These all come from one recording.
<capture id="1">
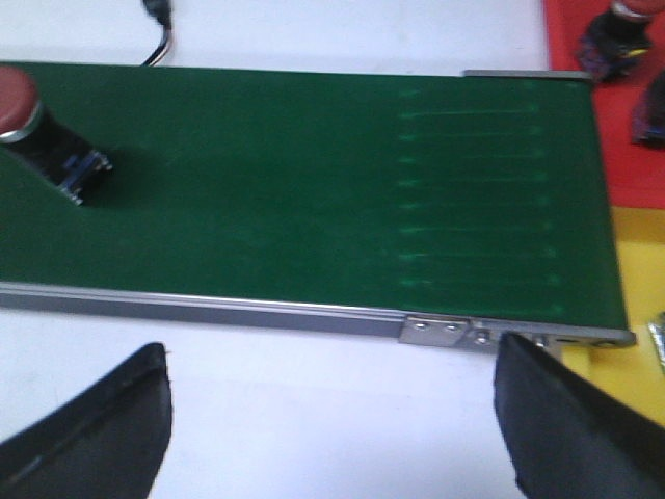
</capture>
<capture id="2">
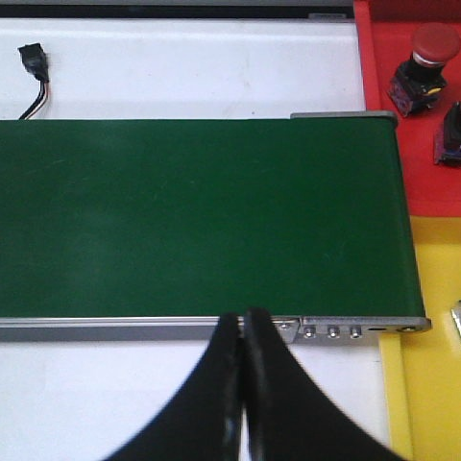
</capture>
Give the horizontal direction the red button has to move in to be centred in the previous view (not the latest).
right
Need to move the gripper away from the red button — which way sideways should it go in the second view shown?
left
